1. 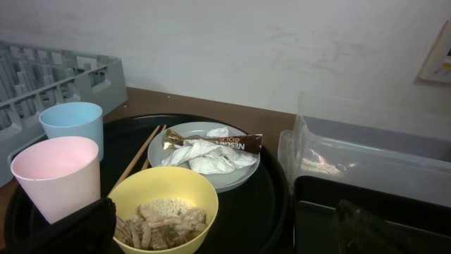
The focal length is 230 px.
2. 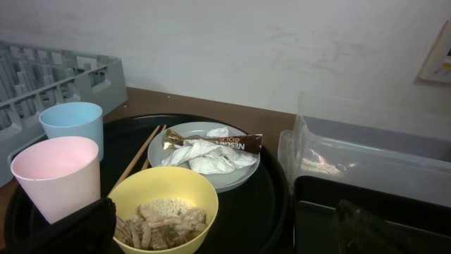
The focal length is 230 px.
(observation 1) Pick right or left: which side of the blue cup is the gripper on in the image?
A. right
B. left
A

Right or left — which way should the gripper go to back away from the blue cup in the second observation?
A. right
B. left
A

